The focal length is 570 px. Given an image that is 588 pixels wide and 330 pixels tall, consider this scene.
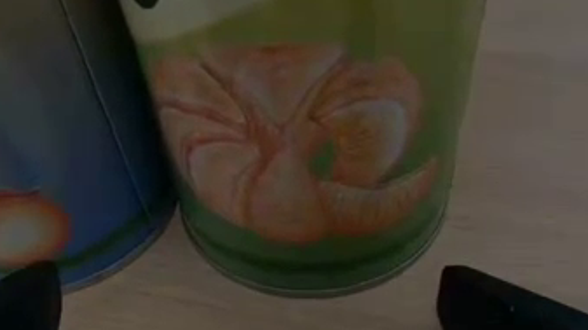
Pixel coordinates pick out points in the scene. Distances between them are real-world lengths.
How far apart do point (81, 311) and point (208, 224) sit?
3.9cm

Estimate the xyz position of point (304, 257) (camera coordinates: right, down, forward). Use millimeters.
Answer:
(2, 20, 120)

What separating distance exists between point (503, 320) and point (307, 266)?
0.041 metres

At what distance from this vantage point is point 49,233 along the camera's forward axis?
0.386 ft

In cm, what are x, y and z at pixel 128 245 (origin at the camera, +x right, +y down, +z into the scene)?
(-4.0, 1.9, 13.2)

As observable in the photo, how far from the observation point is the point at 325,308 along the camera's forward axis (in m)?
0.125

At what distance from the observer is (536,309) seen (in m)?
0.090

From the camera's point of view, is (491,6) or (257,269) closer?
(257,269)

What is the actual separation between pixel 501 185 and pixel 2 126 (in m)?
0.116

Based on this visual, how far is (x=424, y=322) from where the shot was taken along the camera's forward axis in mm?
122

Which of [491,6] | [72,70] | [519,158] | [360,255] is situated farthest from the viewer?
[491,6]

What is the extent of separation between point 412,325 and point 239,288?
39 mm

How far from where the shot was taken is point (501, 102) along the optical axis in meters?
0.172

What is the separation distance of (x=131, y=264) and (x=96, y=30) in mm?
60

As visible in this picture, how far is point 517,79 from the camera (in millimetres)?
178

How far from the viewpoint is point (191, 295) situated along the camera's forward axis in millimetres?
129

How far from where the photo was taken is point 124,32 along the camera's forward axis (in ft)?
0.373

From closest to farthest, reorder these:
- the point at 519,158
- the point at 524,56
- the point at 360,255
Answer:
the point at 360,255
the point at 519,158
the point at 524,56

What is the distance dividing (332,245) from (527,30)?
0.388ft

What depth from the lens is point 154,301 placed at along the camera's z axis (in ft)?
0.422

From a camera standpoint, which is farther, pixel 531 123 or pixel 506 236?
pixel 531 123

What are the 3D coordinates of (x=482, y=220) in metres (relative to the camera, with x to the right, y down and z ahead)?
(0.044, 0.014, 0.141)

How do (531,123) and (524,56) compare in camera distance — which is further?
(524,56)
